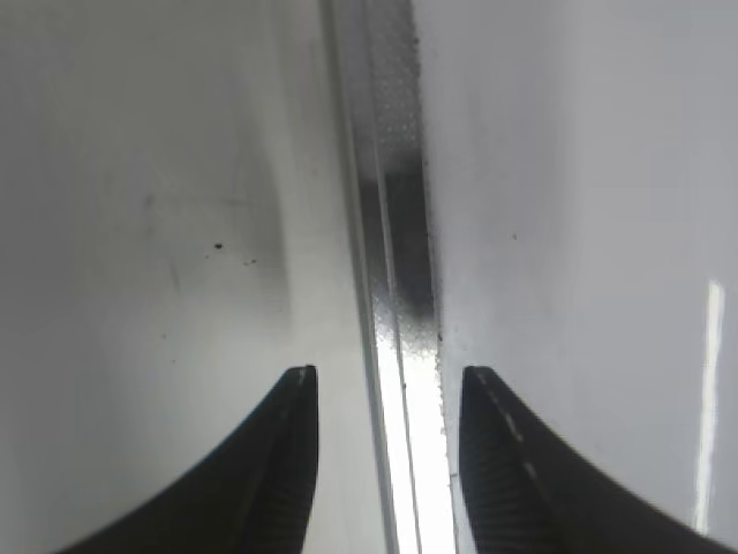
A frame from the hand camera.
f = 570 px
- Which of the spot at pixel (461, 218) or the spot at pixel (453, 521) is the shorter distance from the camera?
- The spot at pixel (461, 218), it seems.
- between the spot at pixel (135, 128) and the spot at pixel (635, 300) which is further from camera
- The spot at pixel (635, 300) is more distant.
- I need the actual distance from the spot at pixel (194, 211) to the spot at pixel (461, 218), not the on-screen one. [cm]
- roughly 6.4cm
